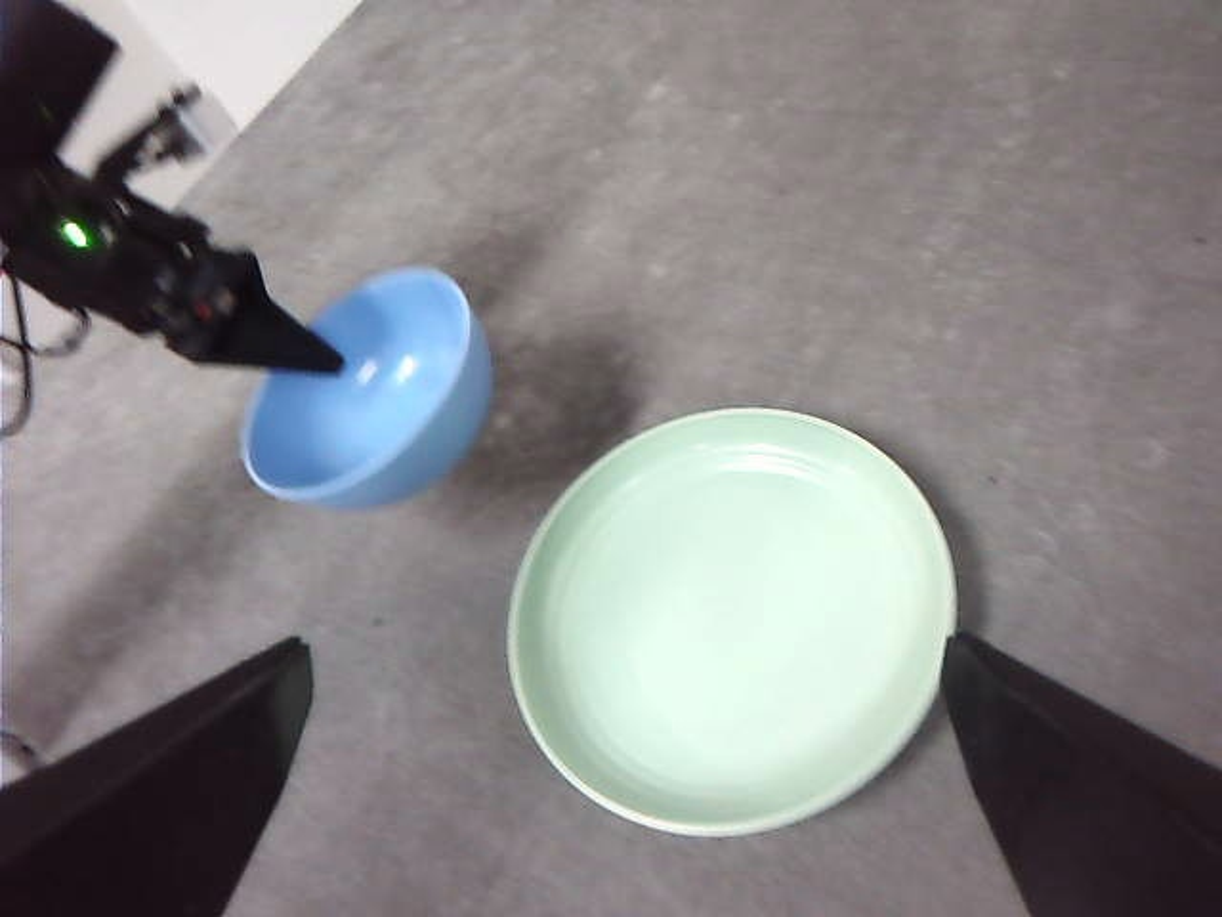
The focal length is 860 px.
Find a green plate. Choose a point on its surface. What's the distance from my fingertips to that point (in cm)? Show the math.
Where the fingertips would meet: pixel (633, 662), depth ≈ 12.3 cm
Green plate: pixel (732, 616), depth ≈ 39.8 cm
Ahead = object depth − fingertip depth = 39.8 − 12.3 = 27.5 cm
Right of the fingertips ≈ 4.8 cm
Down from the fingertips ≈ 4.4 cm
Total distance = √(ahead² + right² + down²) = √(27.5² + 4.8² + 4.4²) = 28.3 cm
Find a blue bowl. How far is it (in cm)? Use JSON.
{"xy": [358, 438], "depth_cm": 47.4}
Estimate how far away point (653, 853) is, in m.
0.36
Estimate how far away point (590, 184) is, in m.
0.61
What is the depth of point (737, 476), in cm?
43.6
